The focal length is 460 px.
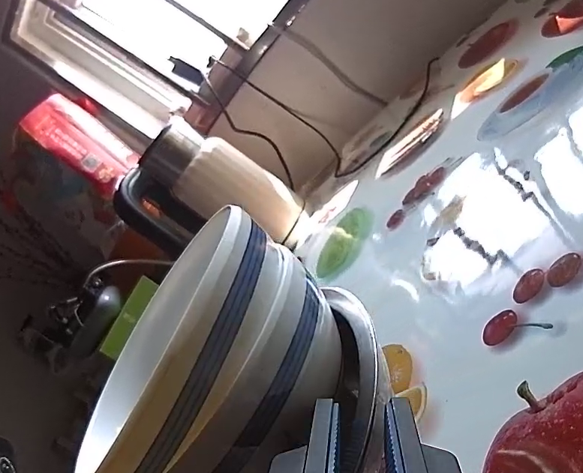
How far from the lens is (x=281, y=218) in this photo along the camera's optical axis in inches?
23.99

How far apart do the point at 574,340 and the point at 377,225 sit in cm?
26.1

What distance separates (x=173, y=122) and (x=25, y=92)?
0.537 m

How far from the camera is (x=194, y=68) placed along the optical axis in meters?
0.810

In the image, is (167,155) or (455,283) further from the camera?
(167,155)

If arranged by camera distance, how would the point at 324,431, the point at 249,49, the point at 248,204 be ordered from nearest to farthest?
1. the point at 324,431
2. the point at 248,204
3. the point at 249,49

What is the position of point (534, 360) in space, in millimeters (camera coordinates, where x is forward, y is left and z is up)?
(170, -102, -51)

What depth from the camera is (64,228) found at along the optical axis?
3.204ft

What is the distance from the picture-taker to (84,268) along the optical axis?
105.6 centimetres

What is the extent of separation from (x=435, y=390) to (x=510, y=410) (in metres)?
0.051

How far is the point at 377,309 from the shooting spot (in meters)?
0.316

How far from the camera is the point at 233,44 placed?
29.22 inches

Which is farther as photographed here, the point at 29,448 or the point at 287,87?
the point at 29,448

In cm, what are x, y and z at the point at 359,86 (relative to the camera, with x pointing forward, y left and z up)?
(71.4, -10.3, 24.4)

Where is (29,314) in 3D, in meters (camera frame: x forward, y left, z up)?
(1.149, 0.751, -0.195)

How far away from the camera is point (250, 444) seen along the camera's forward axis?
110mm

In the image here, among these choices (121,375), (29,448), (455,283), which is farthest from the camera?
(29,448)

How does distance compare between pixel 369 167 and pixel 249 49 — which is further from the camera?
pixel 249 49

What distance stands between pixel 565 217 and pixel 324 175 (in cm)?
52.4

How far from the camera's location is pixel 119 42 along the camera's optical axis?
2.625ft

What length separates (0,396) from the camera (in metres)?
1.005

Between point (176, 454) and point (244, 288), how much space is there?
0.046 meters

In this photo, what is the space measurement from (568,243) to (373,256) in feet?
0.645
